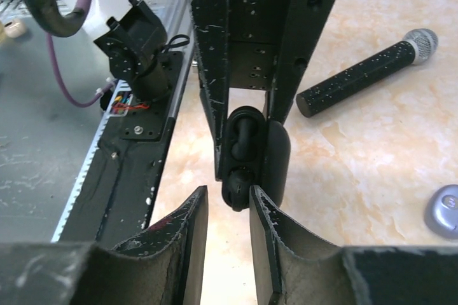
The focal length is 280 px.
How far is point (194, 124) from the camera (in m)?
0.44
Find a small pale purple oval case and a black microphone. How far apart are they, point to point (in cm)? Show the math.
Small pale purple oval case: pixel (454, 211), depth ≈ 29.5 cm
Black microphone: pixel (413, 50), depth ≈ 40.2 cm
Difference in the image plane ≈ 21.7 cm
Depth difference = 40.2 − 29.5 = 10.7 cm
Straight-line distance = √(difference in the image plane² + depth difference²) = √(21.7² + 10.7²) = 24.2 cm
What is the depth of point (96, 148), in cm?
43.9
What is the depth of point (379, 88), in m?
0.42
